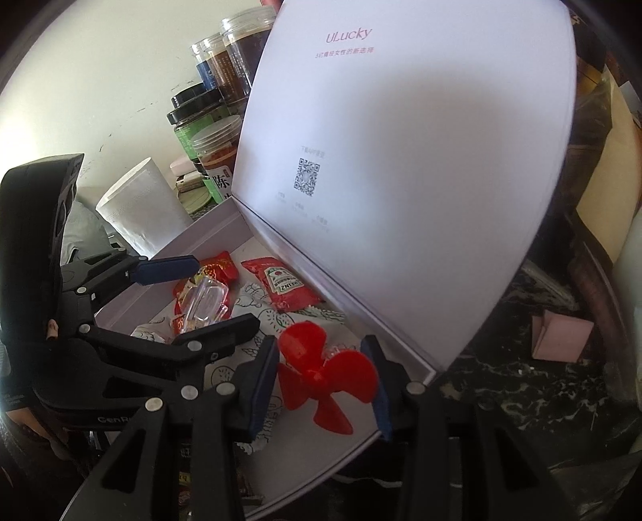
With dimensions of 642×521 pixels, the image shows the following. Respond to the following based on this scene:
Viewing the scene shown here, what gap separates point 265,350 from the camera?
0.329ft

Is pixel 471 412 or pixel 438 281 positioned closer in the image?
pixel 471 412

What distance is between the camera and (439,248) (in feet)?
0.276

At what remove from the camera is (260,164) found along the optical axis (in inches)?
6.66

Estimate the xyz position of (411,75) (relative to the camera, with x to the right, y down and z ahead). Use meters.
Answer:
(0.038, -0.083, 0.070)

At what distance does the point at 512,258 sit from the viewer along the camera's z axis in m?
0.063

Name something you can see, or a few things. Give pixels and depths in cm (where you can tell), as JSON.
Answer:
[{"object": "dark marbled counter", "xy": [522, 385]}, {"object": "red propeller", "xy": [325, 373], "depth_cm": 9.1}, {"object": "pale wall", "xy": [100, 80]}]

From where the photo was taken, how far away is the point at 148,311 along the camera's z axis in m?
0.220

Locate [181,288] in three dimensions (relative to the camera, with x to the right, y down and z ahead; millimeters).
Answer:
(-131, 11, 210)

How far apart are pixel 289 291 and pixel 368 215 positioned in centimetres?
8.5

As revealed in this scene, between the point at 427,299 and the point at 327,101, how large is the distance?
111 mm

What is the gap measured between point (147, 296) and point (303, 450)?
20.8 centimetres

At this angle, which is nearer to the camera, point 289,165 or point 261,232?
point 289,165

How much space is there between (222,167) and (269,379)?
216 mm

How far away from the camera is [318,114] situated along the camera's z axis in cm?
11.4

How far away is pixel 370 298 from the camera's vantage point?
117mm

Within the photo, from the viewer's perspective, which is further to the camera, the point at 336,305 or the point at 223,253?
the point at 223,253

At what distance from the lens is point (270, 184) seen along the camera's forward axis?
6.40 inches
